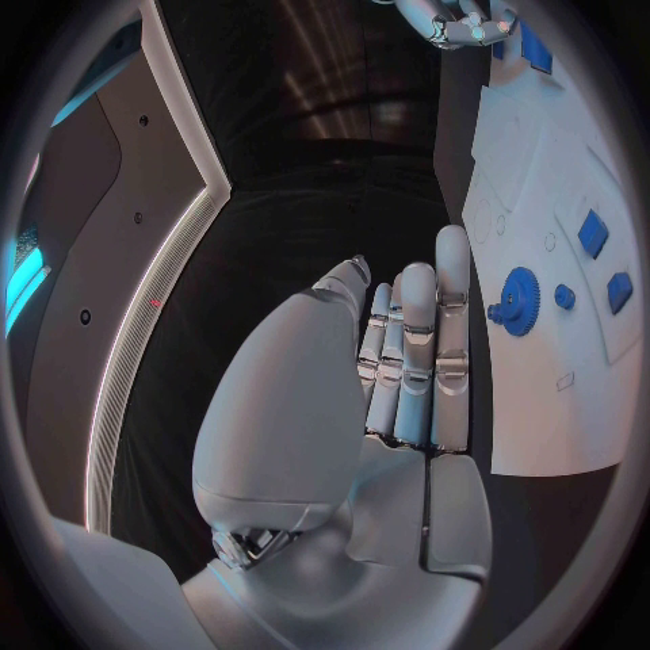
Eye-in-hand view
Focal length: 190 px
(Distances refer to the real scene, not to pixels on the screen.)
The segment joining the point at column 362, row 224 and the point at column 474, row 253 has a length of 762mm.
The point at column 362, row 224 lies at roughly 937mm from the camera.
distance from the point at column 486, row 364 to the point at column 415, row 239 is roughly 762mm
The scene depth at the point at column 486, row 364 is 211mm.
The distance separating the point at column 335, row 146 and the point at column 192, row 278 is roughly 1322mm.
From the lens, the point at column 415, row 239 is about 827mm away.
